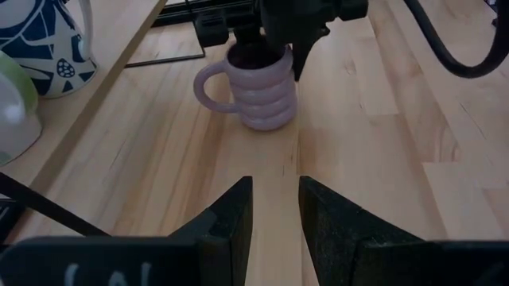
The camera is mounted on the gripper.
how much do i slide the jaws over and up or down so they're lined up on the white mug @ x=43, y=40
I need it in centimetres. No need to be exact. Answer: 19 cm left, 6 cm up
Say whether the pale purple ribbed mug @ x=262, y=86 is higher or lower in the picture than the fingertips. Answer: Higher
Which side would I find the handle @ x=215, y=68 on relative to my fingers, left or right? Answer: Left
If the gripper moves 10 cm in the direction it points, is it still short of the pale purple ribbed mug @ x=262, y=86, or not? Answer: Yes
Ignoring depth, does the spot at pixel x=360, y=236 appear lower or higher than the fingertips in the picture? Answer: Lower
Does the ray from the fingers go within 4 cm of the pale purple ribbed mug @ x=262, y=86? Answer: Yes
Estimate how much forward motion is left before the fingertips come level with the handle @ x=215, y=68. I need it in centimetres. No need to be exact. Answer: 22 cm
